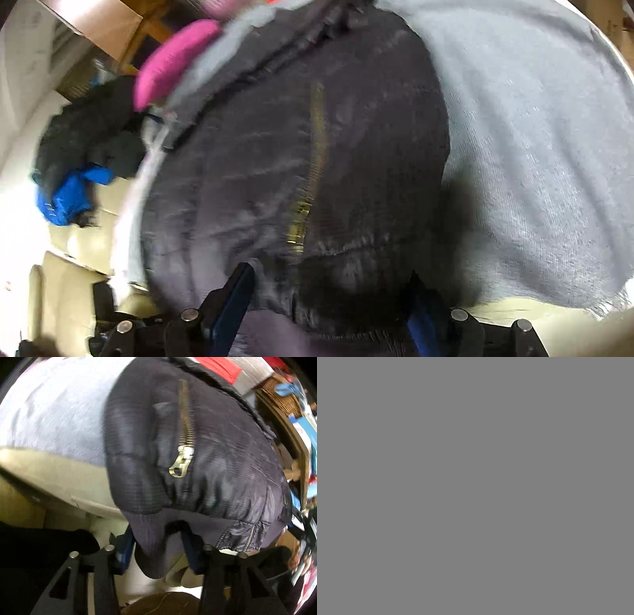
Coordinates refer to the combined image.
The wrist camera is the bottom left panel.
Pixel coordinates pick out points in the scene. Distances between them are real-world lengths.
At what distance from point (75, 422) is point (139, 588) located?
556 millimetres

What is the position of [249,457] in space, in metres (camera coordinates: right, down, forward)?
(0.110, -0.043, 0.112)

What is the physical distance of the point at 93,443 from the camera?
0.087 meters

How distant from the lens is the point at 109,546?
0.245ft

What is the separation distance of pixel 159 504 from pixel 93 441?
75 millimetres

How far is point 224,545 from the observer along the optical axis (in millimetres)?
157

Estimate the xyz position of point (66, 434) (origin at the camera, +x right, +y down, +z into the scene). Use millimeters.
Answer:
(-82, -53, 77)

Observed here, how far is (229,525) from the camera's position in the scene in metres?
0.142

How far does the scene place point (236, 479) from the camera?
108 mm

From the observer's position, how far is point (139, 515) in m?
0.076

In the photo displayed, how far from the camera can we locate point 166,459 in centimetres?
8.7

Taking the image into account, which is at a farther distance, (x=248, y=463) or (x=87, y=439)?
(x=248, y=463)

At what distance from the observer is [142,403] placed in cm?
6.6

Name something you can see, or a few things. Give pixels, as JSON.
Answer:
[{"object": "grey cloth", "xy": [55, 416]}]

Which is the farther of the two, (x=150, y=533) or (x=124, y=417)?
(x=150, y=533)

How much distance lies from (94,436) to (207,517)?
0.136 meters

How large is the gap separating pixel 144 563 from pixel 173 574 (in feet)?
1.395
